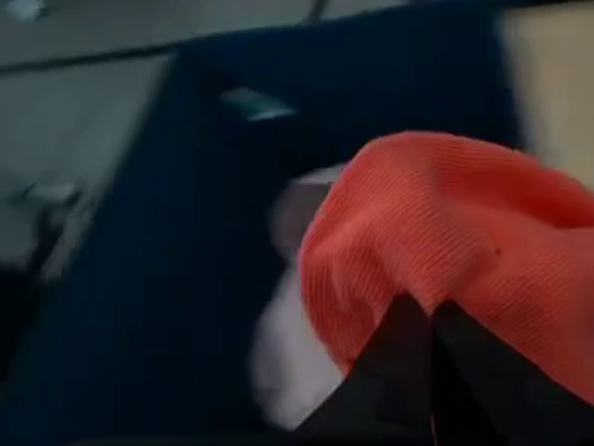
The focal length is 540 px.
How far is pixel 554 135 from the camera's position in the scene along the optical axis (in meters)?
0.494

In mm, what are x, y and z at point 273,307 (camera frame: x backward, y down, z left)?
(-416, 64, 16)

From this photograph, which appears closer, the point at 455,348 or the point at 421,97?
the point at 455,348

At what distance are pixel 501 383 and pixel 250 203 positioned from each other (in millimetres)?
362

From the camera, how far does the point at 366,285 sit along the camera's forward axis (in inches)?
4.59

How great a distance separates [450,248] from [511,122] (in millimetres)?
248

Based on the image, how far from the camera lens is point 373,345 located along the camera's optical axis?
0.083 metres

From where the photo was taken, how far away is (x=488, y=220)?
12.1cm

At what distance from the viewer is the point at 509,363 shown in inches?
2.86

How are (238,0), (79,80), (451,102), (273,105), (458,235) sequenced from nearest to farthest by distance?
(458,235)
(451,102)
(273,105)
(238,0)
(79,80)

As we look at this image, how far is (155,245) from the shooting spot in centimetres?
36.7

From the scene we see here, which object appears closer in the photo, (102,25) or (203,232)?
(203,232)

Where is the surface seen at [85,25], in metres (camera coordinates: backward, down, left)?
(-3.003, -1.018, 1.072)

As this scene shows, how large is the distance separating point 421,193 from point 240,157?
0.316 meters

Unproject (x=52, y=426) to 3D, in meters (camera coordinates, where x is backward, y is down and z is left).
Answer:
(-0.311, 0.110, 0.130)

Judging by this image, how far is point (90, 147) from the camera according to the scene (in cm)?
246.5

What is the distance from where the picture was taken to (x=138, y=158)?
36.6cm

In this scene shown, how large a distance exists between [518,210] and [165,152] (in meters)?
0.291

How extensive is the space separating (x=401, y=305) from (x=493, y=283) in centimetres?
2.2

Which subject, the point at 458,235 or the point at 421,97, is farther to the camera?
the point at 421,97

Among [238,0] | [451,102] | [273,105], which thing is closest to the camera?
[451,102]

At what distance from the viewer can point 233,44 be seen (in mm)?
379

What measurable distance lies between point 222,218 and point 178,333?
0.086 m
